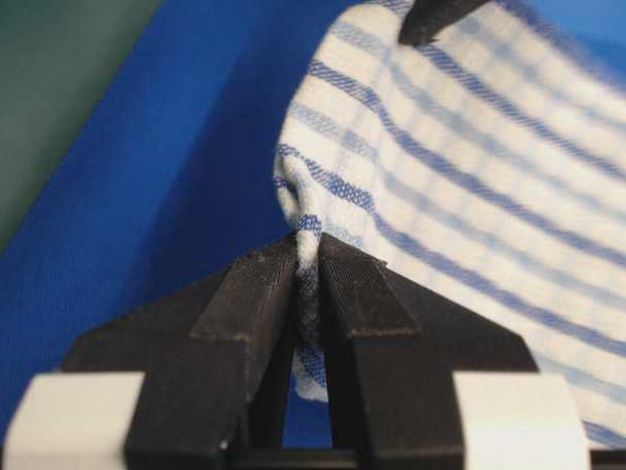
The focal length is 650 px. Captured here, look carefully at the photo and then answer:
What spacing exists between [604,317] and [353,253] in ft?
0.359

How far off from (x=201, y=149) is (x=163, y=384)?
18.4 centimetres

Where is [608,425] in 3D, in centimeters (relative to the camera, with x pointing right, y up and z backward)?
(8.6, -5.6, -19.1)

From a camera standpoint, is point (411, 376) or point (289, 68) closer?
point (411, 376)

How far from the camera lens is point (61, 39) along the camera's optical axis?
0.254m

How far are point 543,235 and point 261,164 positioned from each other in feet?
0.337

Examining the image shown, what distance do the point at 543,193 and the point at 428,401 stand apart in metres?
0.157

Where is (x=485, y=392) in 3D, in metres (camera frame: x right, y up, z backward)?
(0.019, -0.018, -0.073)

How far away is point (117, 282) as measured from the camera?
0.235m

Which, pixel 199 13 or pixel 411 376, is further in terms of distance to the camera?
pixel 199 13

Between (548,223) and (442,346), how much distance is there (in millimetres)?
137

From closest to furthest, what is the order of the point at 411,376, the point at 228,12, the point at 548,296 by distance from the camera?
the point at 411,376, the point at 548,296, the point at 228,12

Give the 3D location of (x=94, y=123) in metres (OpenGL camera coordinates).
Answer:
(-0.089, 0.045, -0.263)

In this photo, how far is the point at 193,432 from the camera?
69mm

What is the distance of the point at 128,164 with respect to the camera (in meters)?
0.254

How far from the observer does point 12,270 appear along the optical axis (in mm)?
241

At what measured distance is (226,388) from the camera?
76mm

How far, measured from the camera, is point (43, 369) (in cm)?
22.6

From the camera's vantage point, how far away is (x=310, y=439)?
0.208 metres

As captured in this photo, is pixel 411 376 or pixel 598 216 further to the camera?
pixel 598 216

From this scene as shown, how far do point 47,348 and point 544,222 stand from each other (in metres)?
0.176

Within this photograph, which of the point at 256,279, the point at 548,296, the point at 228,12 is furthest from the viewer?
the point at 228,12

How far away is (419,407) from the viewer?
0.074 metres
